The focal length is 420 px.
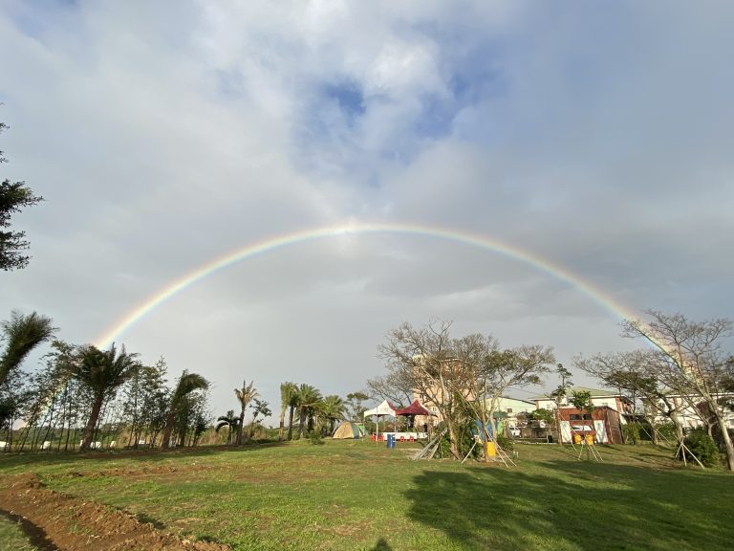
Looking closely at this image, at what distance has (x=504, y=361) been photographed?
3478 centimetres

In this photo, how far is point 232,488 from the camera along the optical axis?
11.9 metres

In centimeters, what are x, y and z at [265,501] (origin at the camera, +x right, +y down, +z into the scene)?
(-242, 537, 989)

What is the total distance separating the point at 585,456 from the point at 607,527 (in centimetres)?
2218

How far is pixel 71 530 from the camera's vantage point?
7.39m

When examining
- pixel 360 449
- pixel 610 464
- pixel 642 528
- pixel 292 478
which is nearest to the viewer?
pixel 642 528

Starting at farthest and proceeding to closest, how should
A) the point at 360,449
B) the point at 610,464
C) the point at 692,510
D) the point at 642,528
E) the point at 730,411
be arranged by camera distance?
the point at 730,411
the point at 360,449
the point at 610,464
the point at 692,510
the point at 642,528

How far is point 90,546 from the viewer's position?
6453 millimetres

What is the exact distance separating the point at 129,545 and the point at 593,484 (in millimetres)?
14195

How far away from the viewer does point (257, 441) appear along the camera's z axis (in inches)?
1690

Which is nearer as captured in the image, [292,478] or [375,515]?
[375,515]

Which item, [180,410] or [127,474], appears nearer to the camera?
[127,474]

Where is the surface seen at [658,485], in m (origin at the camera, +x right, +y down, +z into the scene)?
(10.19, 7.32, 14.52)

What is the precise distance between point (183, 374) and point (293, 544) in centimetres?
3295

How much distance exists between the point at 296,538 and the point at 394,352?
21.8 metres

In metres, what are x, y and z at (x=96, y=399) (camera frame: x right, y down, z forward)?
(-18.82, 8.60, 28.91)

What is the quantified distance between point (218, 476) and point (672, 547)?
12.9m

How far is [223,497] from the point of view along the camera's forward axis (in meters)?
10.2

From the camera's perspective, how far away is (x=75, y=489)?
38.2 ft

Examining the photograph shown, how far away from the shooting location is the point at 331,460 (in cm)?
2166

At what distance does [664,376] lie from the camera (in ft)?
84.1

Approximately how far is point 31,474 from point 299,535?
39.4 feet

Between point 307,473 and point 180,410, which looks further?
point 180,410
